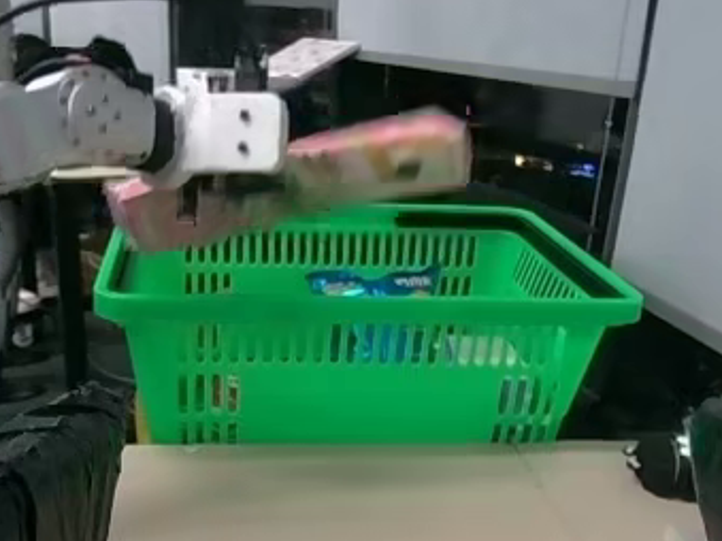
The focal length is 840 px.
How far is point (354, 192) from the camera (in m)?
0.563
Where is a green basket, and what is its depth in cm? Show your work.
Location: (241, 354)
Edges: (122, 324), (618, 324)
Size in the image = 618 − 122 = 496 px
Real size ≈ 36.2 cm
Depth = focal length × real size / size in the image = 840 × 36.2 / 496 = 61.3 cm
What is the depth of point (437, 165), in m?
0.555
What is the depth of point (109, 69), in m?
0.475
